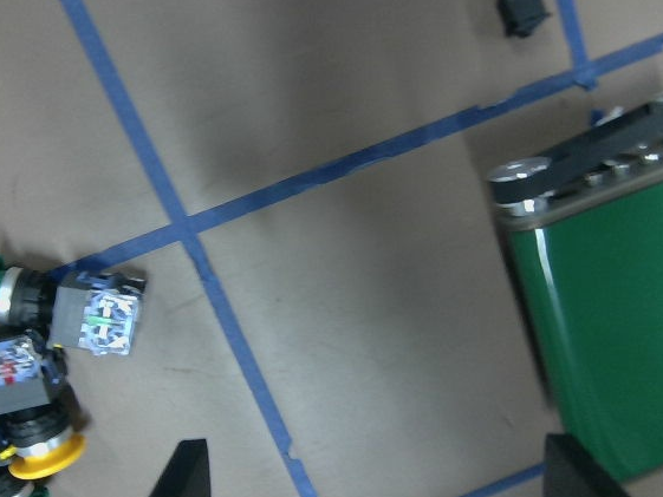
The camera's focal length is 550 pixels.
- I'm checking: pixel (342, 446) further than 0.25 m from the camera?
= Yes.
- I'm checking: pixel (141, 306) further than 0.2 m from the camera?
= Yes.
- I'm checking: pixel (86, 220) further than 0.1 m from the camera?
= Yes.
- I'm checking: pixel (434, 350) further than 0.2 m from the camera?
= Yes.
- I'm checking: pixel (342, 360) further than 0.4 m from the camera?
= No.
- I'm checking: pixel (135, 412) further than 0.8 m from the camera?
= No.
